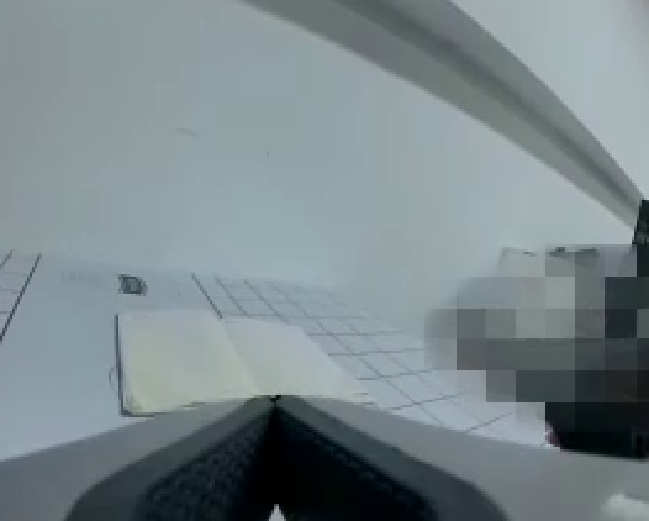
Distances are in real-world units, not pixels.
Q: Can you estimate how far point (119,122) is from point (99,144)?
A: That's roughly 5.4 centimetres.
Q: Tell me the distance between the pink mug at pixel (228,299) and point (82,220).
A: I don't see any pink mug in this image.
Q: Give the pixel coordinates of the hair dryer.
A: I'd need a view that shows the hair dryer, and this one doesn't.
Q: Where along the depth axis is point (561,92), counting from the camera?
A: I'd estimate 109.2 centimetres.
